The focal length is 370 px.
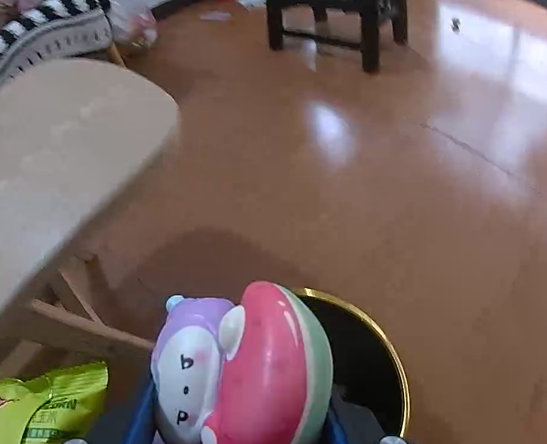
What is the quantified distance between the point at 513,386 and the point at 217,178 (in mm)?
800

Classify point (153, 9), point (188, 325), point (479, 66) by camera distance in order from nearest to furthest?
point (188, 325)
point (479, 66)
point (153, 9)

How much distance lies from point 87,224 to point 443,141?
3.035 feet

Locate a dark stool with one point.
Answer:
(334, 9)

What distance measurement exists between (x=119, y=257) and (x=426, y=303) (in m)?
0.667

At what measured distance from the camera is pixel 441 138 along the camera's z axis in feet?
3.025

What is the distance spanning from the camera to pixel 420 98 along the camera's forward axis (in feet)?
3.422

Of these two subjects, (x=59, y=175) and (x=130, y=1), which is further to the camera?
(x=130, y=1)

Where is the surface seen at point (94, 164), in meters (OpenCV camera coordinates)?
(-0.145, -0.052, 0.276)

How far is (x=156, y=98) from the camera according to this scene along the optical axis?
0.328m

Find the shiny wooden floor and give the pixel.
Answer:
[531, 165]

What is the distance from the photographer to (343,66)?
3.896 feet

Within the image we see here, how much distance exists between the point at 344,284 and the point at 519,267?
0.408 m

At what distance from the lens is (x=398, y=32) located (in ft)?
4.159

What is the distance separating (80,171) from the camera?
10.76 inches

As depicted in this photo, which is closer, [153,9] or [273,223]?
[273,223]

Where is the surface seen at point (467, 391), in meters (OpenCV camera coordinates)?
(0.354, 0.278, 0.534)

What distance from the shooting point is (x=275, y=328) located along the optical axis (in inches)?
3.75

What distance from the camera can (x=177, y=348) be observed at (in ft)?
0.353
